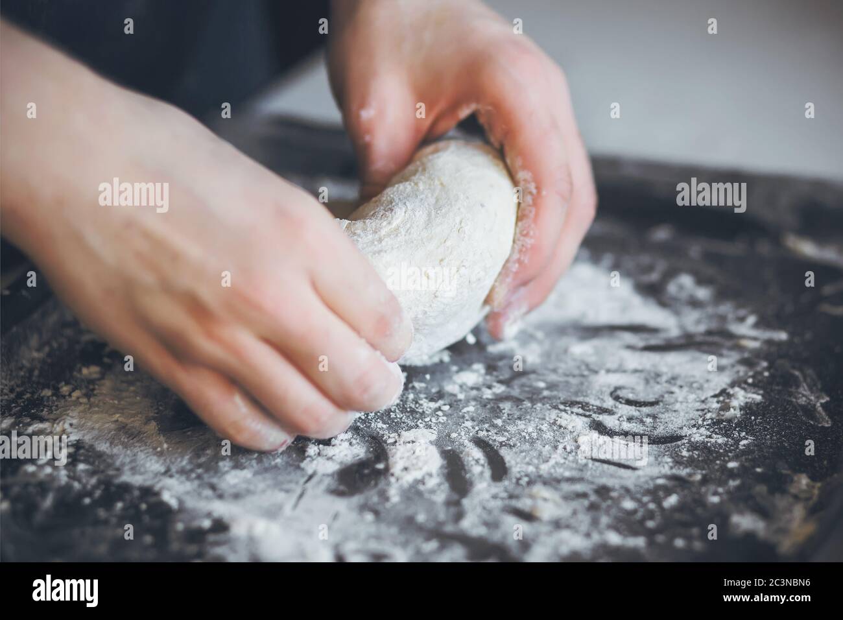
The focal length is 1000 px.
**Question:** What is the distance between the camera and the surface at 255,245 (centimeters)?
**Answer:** The surface at 255,245 sits 33.6 centimeters from the camera.

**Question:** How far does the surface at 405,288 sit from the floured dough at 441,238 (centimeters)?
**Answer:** The floured dough at 441,238 and the surface at 405,288 are 2.8 centimeters apart.

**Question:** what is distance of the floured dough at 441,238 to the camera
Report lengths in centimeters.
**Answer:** The floured dough at 441,238 sits 41.6 centimeters from the camera.

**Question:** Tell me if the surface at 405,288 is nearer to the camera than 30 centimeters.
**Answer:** No

